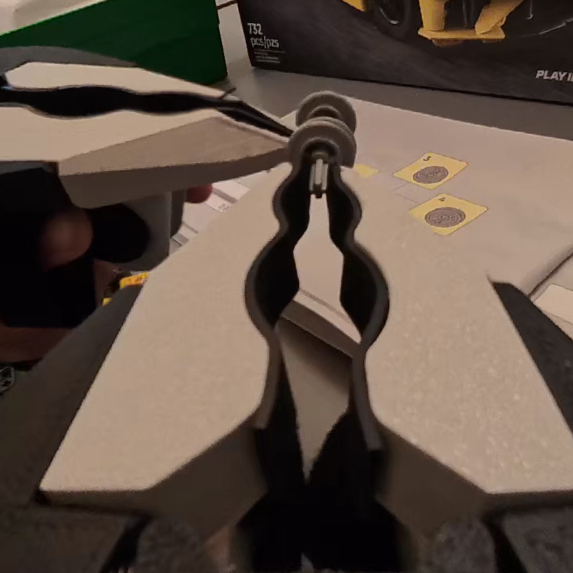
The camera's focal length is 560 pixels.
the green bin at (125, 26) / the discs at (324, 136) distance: 39.3 centimeters
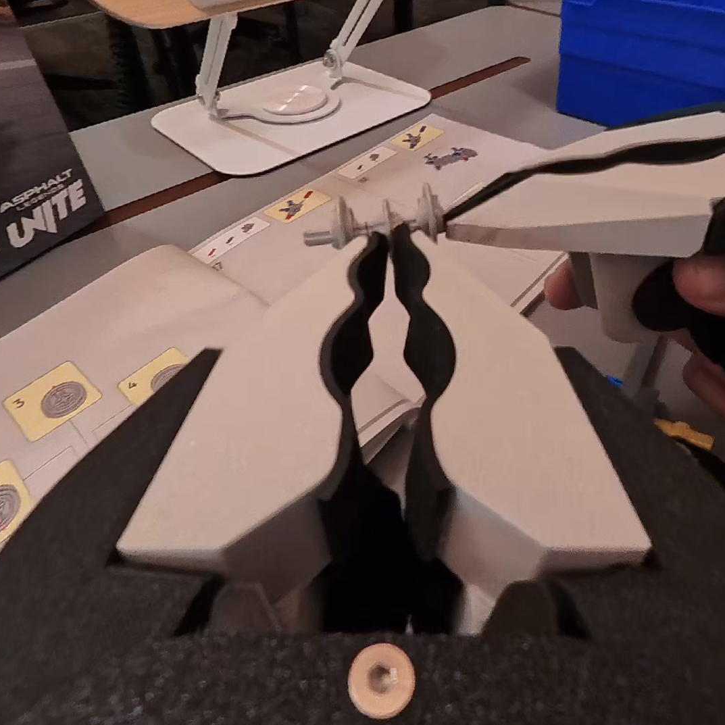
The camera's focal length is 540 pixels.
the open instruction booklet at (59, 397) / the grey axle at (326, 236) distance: 18.1 centimeters
